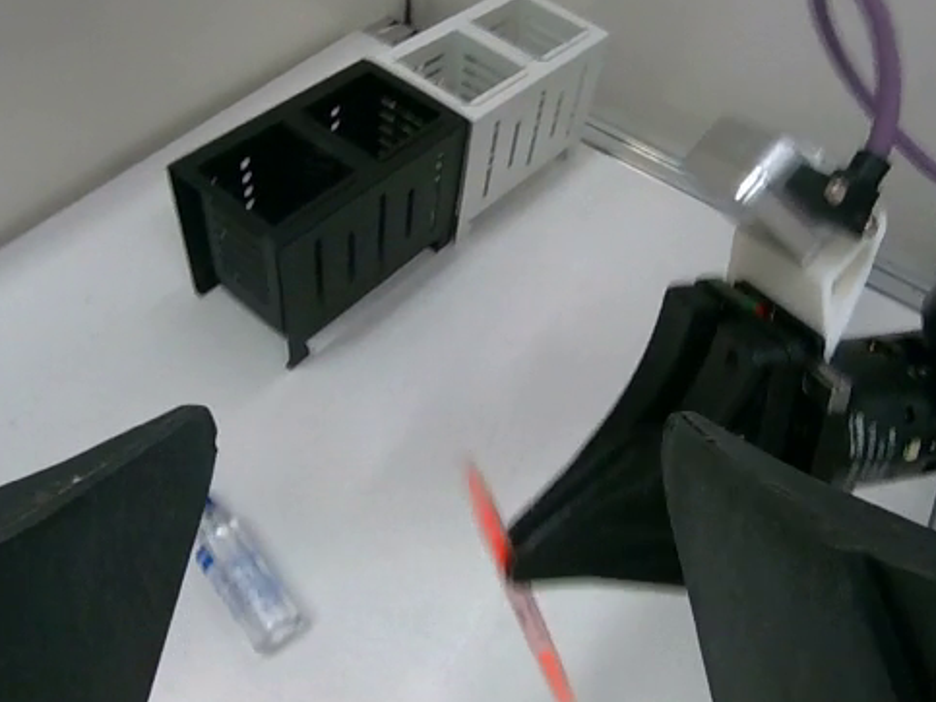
What distance lies between the bottle and the tips of the gripper?

approximately 341mm

The orange highlighter, left or right of the fingertips, and how much?

right by 29mm

Quick check: fingertips to the orange highlighter, along the approach axis, how far?

approximately 27mm

